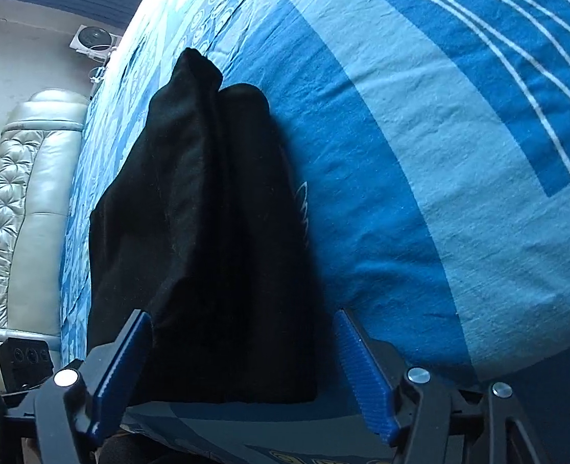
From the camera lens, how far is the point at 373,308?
0.344ft

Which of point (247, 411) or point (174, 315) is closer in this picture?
point (174, 315)

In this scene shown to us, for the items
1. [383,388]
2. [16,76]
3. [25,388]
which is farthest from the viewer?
[16,76]

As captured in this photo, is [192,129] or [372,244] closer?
[372,244]

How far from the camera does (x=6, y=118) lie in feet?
4.67

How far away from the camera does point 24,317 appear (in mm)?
928

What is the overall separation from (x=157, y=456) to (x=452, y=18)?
22.20 inches

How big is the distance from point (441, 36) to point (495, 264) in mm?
85

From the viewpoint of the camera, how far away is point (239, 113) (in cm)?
15.1

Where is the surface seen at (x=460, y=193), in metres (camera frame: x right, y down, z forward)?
(0.056, -0.012, 0.087)

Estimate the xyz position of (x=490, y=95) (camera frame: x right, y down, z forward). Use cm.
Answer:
(6.9, -4.4, 8.0)

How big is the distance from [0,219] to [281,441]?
64.84 inches

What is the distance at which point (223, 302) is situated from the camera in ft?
0.41

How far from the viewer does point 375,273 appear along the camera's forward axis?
10.7 cm

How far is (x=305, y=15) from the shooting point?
156 millimetres

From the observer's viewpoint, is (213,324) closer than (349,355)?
No

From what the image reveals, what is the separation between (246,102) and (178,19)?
15.48 inches

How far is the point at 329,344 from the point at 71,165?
1.74 meters

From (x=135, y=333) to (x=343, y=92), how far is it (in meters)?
0.13

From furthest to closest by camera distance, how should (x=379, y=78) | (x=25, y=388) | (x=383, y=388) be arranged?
(x=25, y=388) > (x=379, y=78) > (x=383, y=388)

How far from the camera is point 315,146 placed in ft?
0.46

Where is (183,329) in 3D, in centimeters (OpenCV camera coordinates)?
(-4.1, 4.1, 12.1)

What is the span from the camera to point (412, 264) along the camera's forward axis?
97mm
